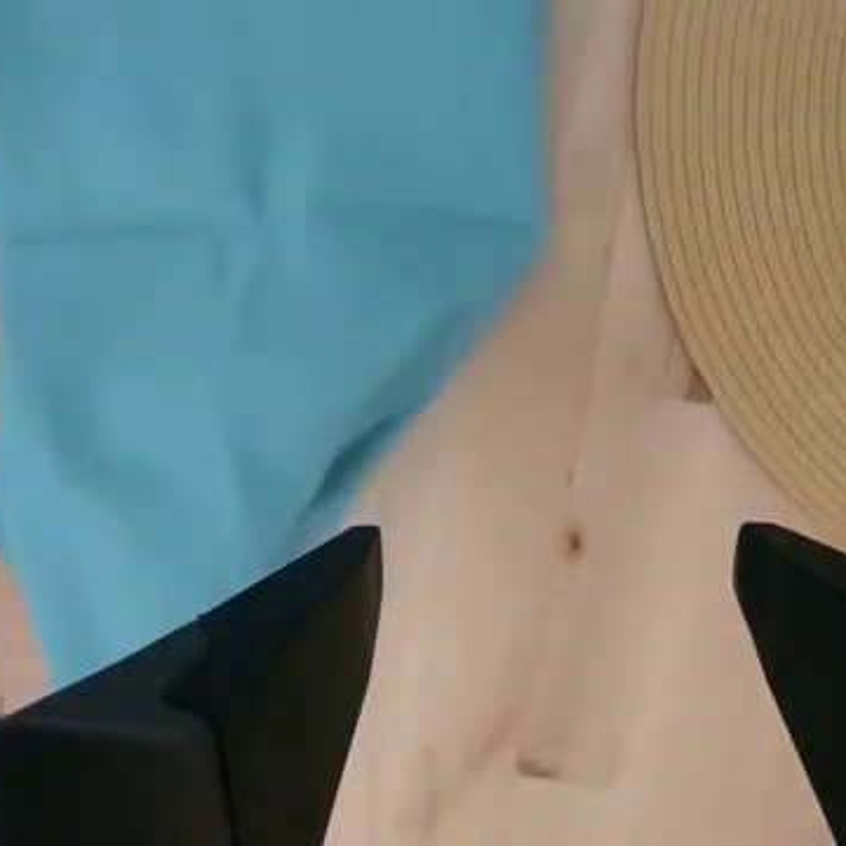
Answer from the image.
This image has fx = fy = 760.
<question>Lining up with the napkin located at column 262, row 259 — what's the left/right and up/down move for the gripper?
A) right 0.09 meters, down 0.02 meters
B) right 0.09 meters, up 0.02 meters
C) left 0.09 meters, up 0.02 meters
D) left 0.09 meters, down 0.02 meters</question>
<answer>C</answer>
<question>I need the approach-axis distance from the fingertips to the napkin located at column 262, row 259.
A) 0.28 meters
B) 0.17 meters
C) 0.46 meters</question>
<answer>B</answer>
